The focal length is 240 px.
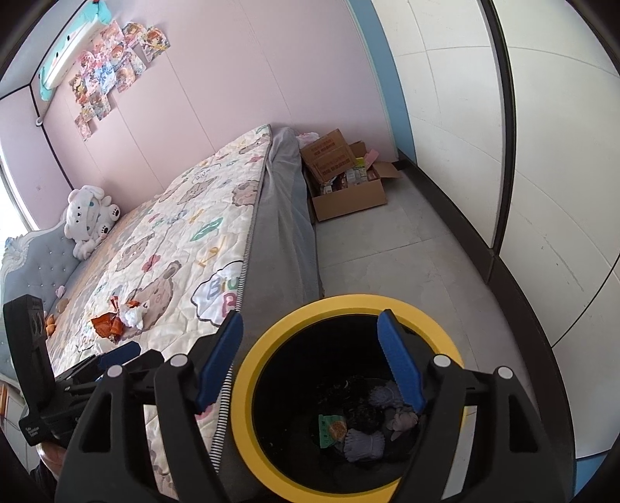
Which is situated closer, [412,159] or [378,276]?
[378,276]

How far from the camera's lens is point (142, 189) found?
165.1cm

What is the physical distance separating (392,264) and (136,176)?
81.20 inches

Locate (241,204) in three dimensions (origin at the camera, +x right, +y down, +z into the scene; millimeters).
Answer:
(-190, -126, 616)

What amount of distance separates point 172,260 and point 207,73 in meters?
1.37

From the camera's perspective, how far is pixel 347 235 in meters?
1.28

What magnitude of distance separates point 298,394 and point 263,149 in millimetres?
993

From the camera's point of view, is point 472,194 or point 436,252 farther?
point 436,252

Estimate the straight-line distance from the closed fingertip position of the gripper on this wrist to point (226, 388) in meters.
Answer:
0.21

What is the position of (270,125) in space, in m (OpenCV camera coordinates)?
(-0.274, -0.835, 1.411)

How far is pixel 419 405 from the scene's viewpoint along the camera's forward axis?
0.209 ft

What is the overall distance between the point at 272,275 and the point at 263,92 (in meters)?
1.34

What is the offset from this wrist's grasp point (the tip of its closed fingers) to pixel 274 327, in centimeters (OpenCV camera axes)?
(-5.2, 6.8, 18.3)

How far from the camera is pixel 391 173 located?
4.599 feet

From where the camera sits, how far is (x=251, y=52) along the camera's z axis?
3.474ft

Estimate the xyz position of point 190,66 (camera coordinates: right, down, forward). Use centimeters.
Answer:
(-80.6, -122.8, 106.8)

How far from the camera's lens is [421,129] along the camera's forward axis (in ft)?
3.05

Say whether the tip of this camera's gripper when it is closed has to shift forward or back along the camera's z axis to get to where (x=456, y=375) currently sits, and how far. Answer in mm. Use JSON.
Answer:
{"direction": "back", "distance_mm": 65}

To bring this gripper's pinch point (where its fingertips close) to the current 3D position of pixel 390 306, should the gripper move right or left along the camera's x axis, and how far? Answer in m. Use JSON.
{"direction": "right", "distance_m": 0.099}

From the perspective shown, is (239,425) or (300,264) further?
(300,264)

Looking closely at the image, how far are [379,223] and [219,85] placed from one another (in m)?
1.35

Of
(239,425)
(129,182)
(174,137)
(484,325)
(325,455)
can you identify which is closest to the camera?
(239,425)

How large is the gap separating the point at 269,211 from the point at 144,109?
161.1 cm

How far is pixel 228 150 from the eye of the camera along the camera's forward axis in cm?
139.3

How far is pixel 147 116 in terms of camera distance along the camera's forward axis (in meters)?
1.25

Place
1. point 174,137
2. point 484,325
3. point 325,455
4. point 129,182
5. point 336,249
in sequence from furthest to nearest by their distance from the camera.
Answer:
point 129,182 → point 174,137 → point 336,249 → point 484,325 → point 325,455

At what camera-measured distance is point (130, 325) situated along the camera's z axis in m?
0.37
